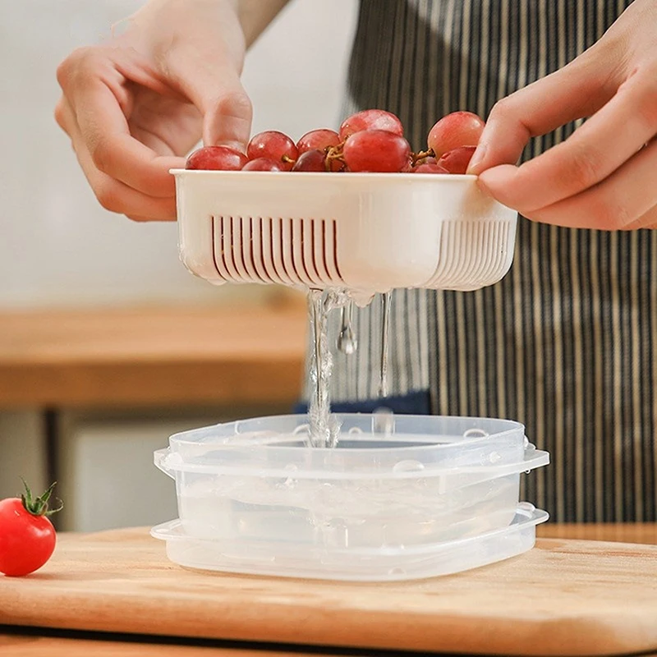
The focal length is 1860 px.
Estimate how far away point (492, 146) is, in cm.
73.0
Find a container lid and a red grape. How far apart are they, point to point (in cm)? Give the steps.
Container lid: at (355, 558), depth ~ 73.2 cm
Red grape: at (376, 151), depth ~ 71.7 cm
Offset in the image plane ~ 15.8 cm
Depth offset = 73.2 - 71.7 = 1.5 cm
Distance = sqrt(offset in the image plane**2 + depth offset**2) = sqrt(15.8**2 + 1.5**2) = 15.9 cm
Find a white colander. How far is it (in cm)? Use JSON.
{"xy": [342, 229], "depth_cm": 71.5}
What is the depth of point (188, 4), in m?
0.89
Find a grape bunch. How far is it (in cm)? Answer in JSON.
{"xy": [353, 149], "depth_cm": 72.2}
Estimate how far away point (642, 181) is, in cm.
71.5
